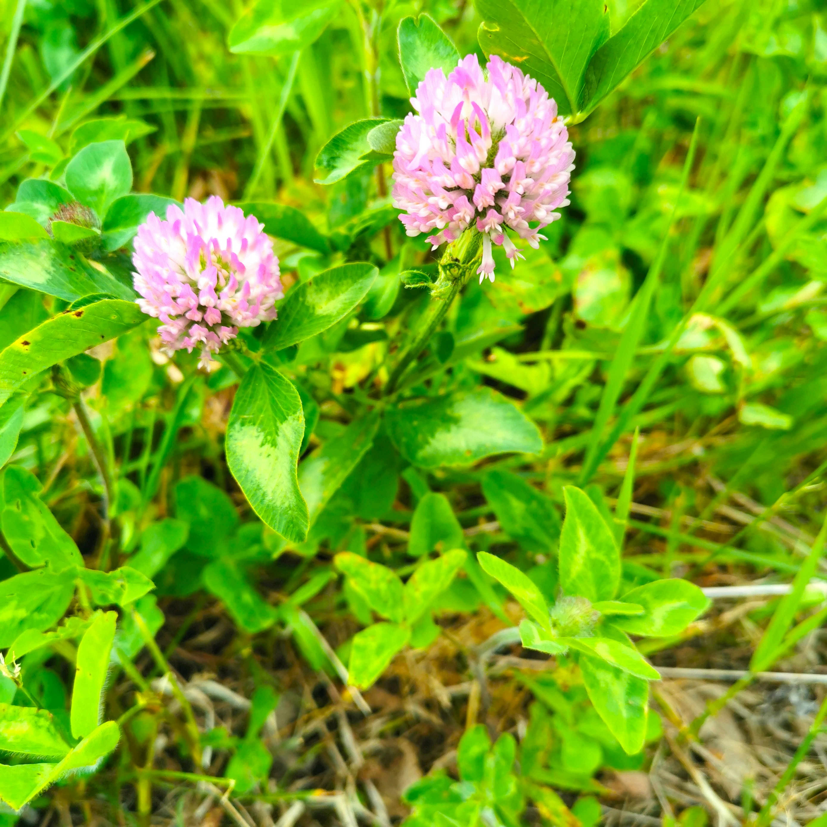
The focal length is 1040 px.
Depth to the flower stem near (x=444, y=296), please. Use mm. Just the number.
149
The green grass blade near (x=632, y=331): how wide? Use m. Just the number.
0.003
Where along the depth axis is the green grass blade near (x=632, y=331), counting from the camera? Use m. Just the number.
0.184
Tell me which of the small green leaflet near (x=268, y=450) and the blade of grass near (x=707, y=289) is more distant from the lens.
blade of grass
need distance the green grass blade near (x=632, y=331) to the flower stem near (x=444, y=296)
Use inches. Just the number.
1.9
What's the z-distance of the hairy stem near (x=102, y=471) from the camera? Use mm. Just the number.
177
